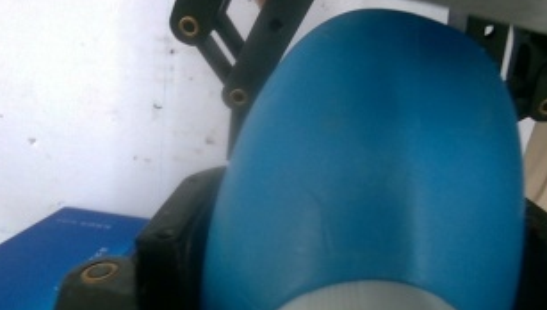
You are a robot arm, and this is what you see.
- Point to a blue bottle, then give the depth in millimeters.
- (367, 189), 63 millimetres
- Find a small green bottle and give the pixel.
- I can't spot any small green bottle.
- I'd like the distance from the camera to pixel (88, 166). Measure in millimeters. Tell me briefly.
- Roughly 349 millimetres.
